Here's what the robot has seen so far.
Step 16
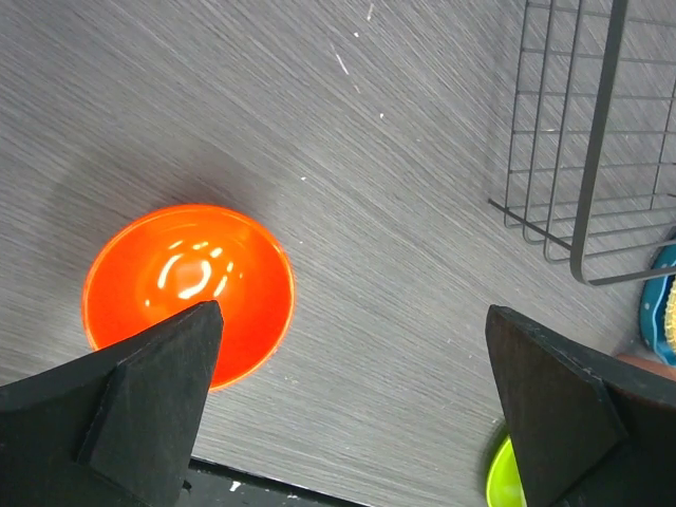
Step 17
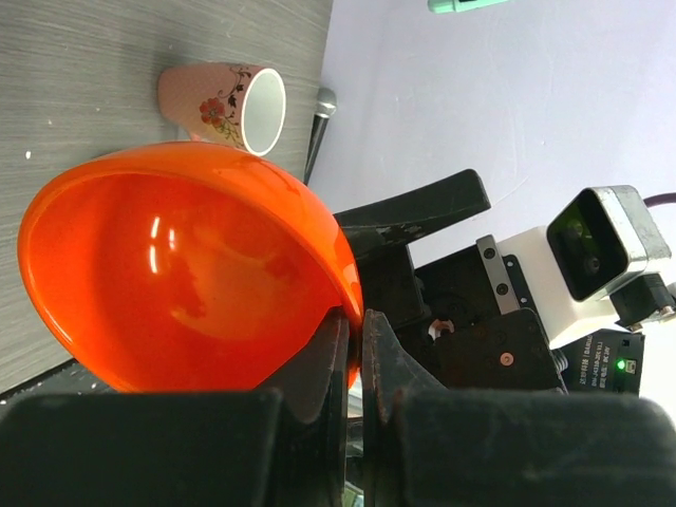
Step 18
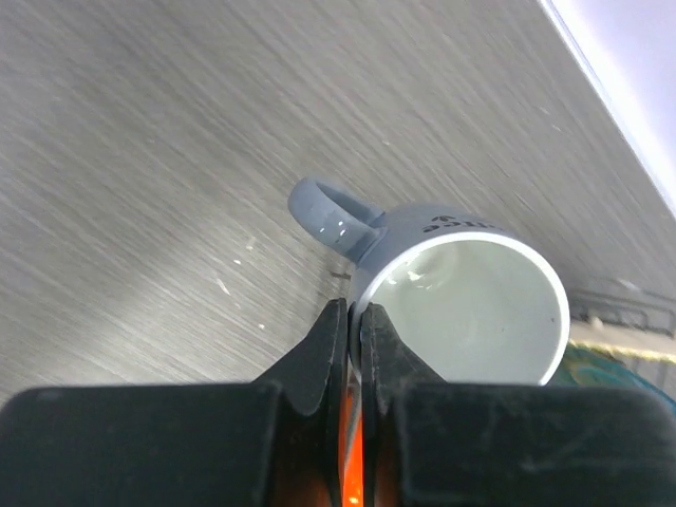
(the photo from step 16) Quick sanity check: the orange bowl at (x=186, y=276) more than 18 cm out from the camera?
yep
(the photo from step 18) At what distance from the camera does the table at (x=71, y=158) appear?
approximately 30.4 cm
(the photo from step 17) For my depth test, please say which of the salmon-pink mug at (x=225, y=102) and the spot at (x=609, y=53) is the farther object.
the spot at (x=609, y=53)
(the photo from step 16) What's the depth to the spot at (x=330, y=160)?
approximately 32.2 cm
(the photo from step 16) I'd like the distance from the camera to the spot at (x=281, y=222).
approximately 32.1 cm
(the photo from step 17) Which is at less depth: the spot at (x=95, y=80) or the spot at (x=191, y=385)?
the spot at (x=191, y=385)
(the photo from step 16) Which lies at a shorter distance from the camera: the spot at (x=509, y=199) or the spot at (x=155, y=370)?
the spot at (x=155, y=370)
